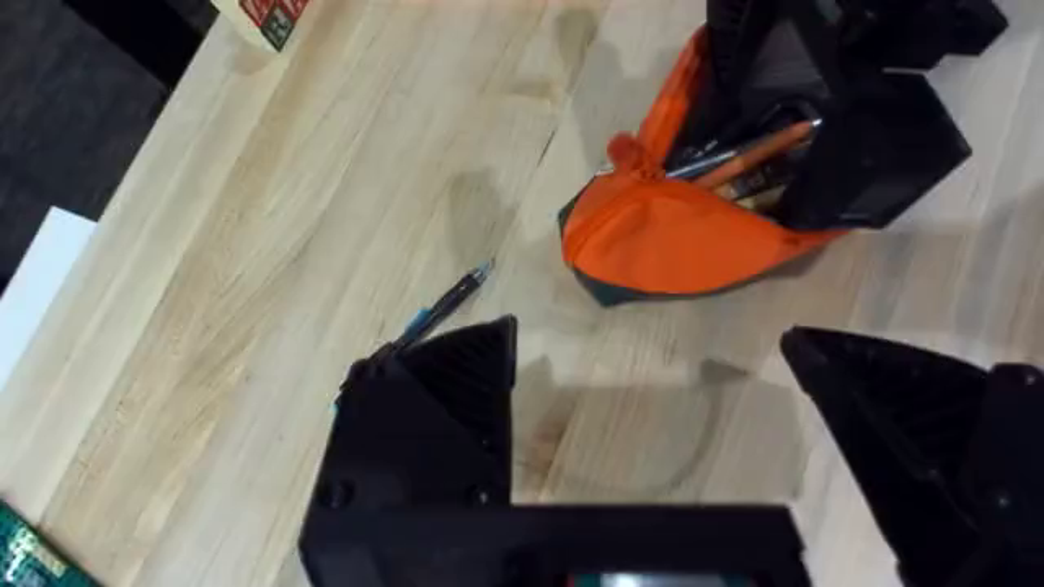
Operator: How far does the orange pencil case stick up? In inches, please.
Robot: approximately 3.8 inches
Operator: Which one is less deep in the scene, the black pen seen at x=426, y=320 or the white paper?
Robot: the black pen
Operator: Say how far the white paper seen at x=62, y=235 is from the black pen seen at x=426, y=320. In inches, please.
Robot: approximately 26.8 inches
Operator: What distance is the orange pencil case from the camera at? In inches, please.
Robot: approximately 13.1 inches
